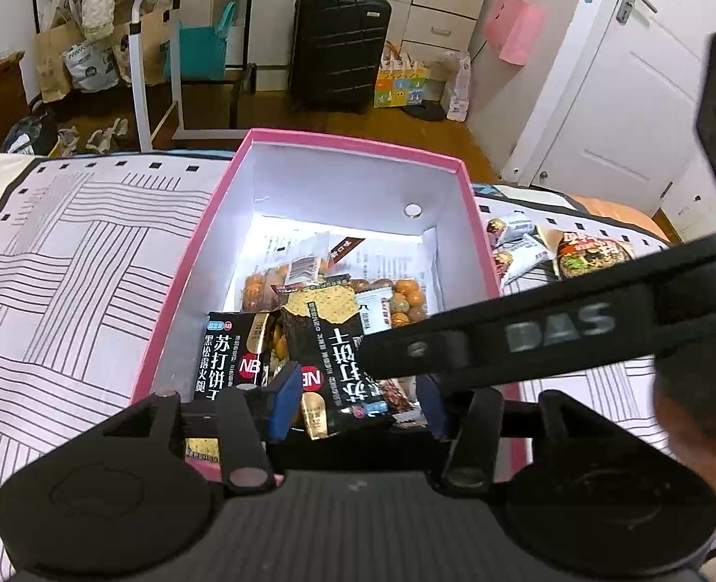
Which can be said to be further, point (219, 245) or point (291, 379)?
point (219, 245)

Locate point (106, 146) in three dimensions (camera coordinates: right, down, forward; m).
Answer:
(-0.884, -0.503, 1.016)

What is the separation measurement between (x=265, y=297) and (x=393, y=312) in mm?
103

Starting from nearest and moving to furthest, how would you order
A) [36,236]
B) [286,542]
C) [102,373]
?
[286,542] → [102,373] → [36,236]

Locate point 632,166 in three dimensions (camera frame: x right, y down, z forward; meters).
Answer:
(1.221, -0.541, 1.247)

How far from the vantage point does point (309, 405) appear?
0.690 ft

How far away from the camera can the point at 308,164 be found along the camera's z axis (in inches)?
13.27

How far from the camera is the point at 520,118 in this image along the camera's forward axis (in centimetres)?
119.0

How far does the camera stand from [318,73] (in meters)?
1.280

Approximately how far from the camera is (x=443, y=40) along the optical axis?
140.9cm

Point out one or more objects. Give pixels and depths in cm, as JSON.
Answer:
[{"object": "striped bedspread", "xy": [67, 274], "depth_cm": 28.9}, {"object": "pink box", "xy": [192, 274], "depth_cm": 22.5}]

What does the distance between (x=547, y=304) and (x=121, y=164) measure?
1.702ft

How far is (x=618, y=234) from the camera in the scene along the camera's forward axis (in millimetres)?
498

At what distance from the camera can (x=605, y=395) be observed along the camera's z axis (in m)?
0.311

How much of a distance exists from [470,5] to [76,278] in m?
1.795

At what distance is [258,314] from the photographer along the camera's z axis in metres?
0.256

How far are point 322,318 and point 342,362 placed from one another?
0.111 feet

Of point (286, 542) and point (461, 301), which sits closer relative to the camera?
point (286, 542)
